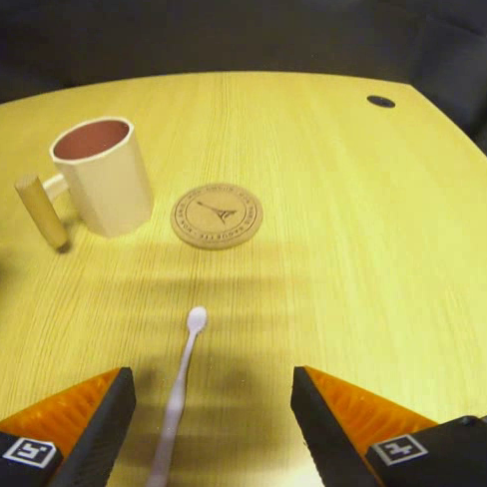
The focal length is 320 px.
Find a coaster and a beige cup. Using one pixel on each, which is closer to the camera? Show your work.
Coaster: pixel (219, 214), depth ≈ 32.0 cm
Beige cup: pixel (112, 191), depth ≈ 27.7 cm
Comparison: 27.7 < 32.0
Closer: beige cup
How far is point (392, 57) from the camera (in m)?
0.500
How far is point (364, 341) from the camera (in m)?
0.208
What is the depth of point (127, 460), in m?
0.164
